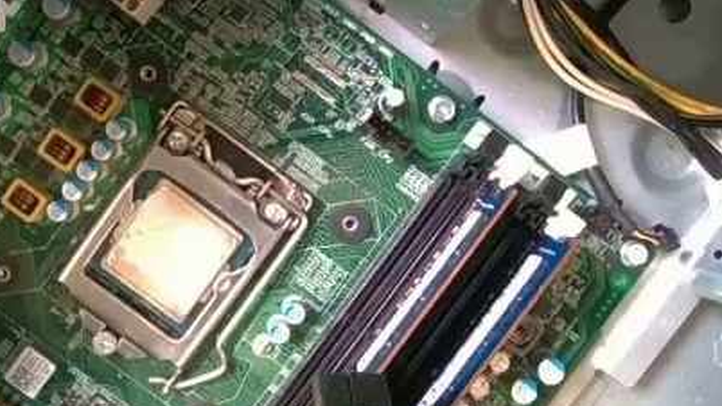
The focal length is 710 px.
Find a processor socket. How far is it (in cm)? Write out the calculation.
Position in the image: (175, 261)
Edges: (122, 340), (250, 151)
Size in the image = √((250 - 122)² + (340 - 151)²) = 228 px
Actual size ≈ 6.8 cm
Distance = focal length · actual size / size in the image = 710 · 6.8 / 228 = 21.2 cm
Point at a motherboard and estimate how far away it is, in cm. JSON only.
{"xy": [126, 189], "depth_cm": 20.9}
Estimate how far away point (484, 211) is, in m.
0.193
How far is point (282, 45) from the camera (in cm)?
21.0
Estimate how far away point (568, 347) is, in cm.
21.5
